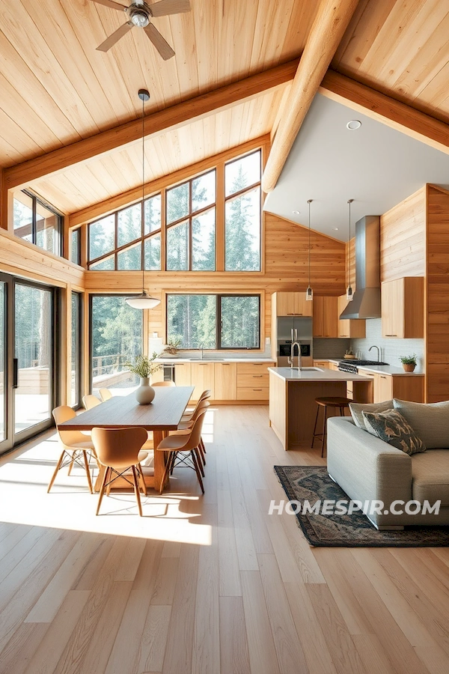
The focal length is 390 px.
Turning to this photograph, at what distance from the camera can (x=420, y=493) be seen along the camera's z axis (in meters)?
2.72

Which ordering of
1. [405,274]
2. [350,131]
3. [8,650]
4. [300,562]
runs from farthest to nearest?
[405,274] > [350,131] > [300,562] > [8,650]

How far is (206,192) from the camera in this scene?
808cm

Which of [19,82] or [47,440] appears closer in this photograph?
[19,82]

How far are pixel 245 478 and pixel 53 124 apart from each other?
14.0 ft

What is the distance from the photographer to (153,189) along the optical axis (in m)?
7.75

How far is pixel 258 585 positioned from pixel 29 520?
1.86 meters

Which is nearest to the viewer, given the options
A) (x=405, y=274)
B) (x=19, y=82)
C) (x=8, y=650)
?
(x=8, y=650)

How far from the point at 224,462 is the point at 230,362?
3344mm

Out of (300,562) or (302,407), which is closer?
(300,562)

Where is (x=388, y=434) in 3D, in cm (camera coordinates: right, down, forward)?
(129, 77, 307)

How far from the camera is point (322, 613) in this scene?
194 centimetres

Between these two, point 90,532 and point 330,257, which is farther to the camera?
point 330,257

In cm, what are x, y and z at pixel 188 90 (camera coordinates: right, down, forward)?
(-44, -297, 470)

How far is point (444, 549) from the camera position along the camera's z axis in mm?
2553

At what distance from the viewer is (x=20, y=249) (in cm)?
473

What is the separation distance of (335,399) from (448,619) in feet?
9.32

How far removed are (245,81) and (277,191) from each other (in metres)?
2.06

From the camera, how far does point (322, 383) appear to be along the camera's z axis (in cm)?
502

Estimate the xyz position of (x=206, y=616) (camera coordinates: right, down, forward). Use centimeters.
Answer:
(-9, 137, 191)

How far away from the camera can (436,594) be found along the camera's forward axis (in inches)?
82.4

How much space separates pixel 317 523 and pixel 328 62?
12.4ft

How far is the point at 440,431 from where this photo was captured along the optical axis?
3309 millimetres
